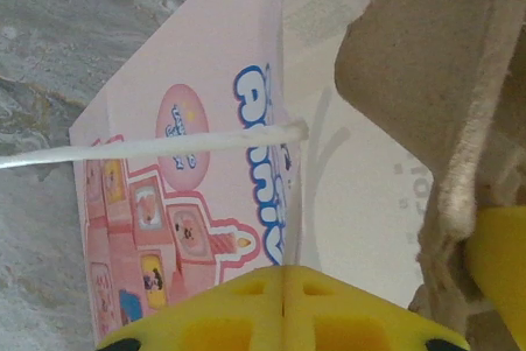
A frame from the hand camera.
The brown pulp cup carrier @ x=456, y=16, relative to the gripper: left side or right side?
right

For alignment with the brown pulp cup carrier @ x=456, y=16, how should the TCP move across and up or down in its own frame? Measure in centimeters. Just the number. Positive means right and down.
[2.9, -5.5]

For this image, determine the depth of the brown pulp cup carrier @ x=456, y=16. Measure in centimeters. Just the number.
7.6

